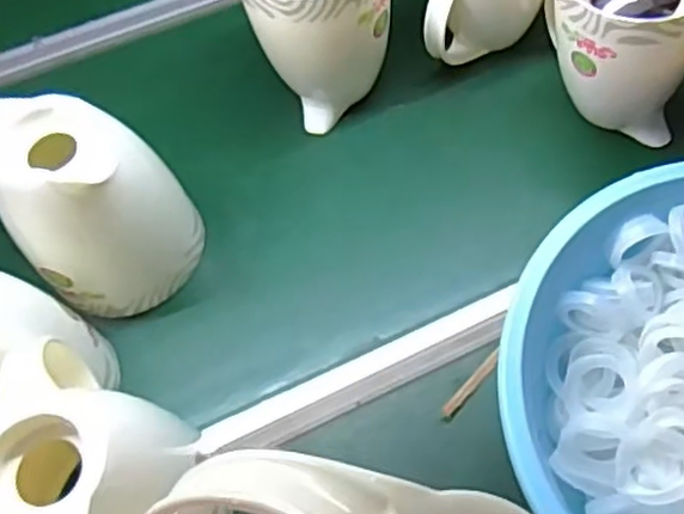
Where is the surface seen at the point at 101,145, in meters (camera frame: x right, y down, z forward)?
(-0.197, -0.094, 0.676)

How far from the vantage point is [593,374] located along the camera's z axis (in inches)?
24.74

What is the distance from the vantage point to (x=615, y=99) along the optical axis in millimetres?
751

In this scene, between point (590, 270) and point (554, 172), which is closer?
point (590, 270)

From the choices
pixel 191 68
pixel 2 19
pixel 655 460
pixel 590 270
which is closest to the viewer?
pixel 655 460

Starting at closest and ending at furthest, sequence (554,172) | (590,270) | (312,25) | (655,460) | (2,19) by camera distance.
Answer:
(655,460) → (590,270) → (312,25) → (554,172) → (2,19)

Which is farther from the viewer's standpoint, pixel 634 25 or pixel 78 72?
pixel 78 72

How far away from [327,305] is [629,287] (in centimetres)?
31.0

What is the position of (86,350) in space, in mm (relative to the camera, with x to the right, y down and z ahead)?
(-213, 78, 711)

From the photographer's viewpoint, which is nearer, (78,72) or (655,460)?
(655,460)

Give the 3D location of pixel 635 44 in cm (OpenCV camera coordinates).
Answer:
(26.2, -19.0, 66.0)

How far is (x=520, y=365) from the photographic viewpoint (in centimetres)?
56.6

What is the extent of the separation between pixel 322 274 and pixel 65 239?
0.793 feet

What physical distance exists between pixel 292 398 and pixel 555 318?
0.26 m

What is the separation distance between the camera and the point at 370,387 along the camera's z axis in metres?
0.73

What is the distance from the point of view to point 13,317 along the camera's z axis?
64.4 centimetres

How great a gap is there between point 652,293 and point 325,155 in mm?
392

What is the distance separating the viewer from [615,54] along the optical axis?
676 mm

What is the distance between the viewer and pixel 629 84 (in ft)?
2.36

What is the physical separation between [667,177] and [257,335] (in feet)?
1.36

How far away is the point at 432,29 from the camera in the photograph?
80.1 cm

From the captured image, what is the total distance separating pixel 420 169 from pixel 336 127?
0.354ft

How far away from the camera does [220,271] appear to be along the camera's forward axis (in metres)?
0.82
